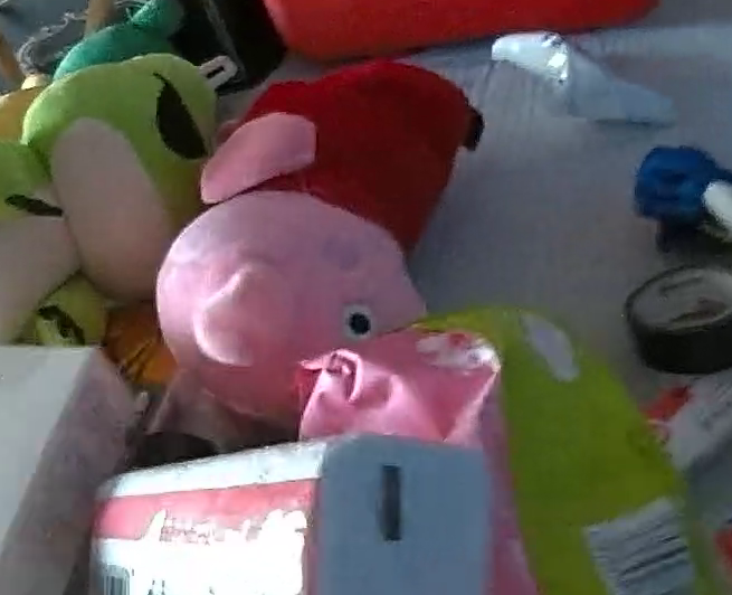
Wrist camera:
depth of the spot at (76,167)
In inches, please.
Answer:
Around 11.0 inches.
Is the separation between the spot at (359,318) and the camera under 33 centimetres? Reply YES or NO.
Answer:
YES
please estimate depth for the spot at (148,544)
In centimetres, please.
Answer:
About 15.1 centimetres.
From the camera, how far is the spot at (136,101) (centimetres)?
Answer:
Estimated at 30.3 centimetres.
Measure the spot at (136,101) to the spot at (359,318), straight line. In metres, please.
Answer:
About 0.158 metres apart.
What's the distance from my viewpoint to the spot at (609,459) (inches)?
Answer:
Looks like 6.7 inches.
